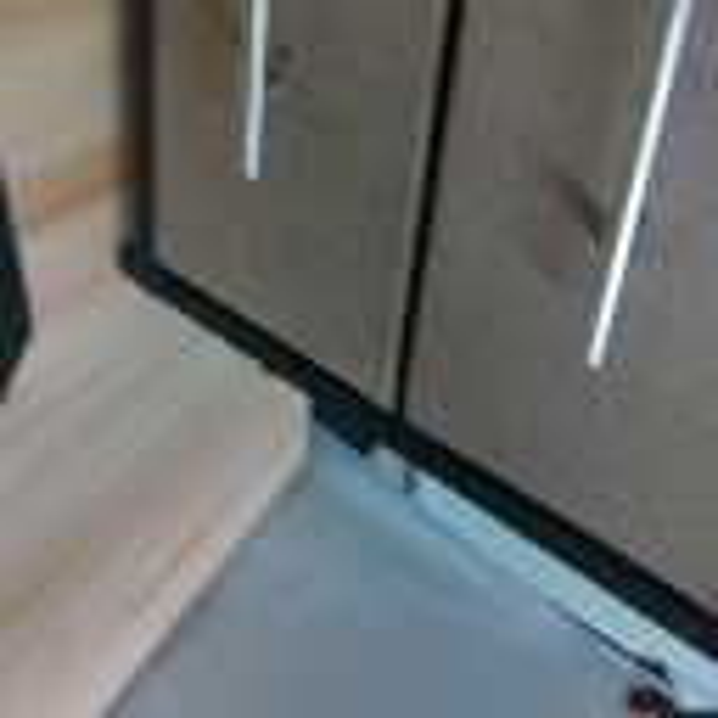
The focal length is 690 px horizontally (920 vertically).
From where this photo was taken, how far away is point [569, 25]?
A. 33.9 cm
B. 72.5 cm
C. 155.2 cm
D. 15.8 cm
A.

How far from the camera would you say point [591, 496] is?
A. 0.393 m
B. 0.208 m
A.

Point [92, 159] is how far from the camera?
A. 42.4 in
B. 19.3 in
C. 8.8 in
B.

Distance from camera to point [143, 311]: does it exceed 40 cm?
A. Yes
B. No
A.

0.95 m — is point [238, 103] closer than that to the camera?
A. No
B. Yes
B.

